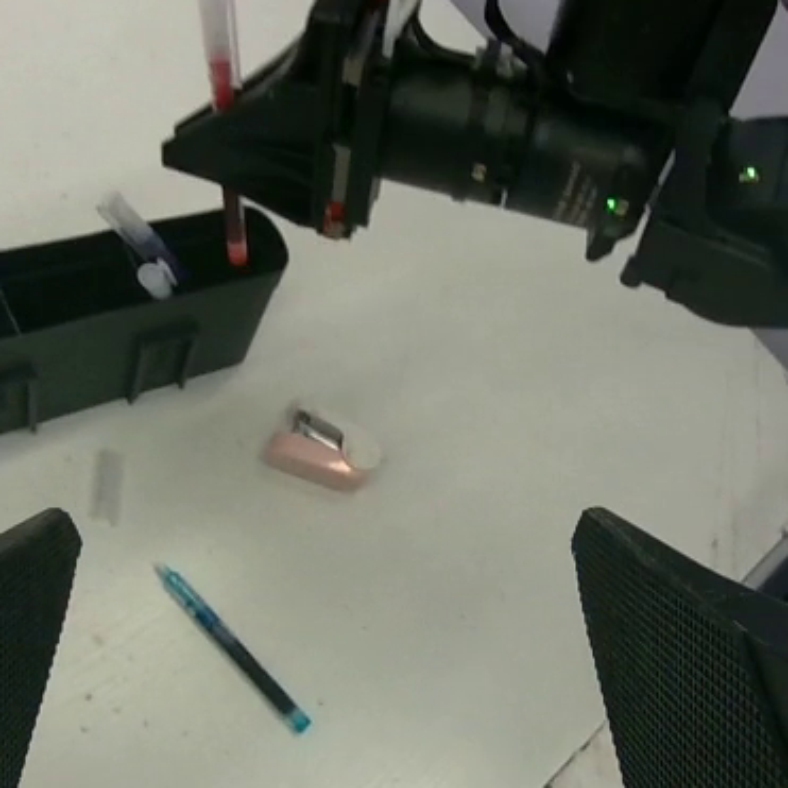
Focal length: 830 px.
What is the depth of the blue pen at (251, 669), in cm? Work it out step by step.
Actual span: about 11.9 cm
Opposite edges: (159, 566), (305, 728)
Span in the image = sqrt((305 - 159)^2 + (728 - 566)^2) = 218 px
Depth = focal length * actual span / span in the image = 830 * 11.9 / 218 = 45.3 cm
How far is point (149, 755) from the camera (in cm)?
41.5
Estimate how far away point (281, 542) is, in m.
0.49
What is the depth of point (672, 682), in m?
0.11
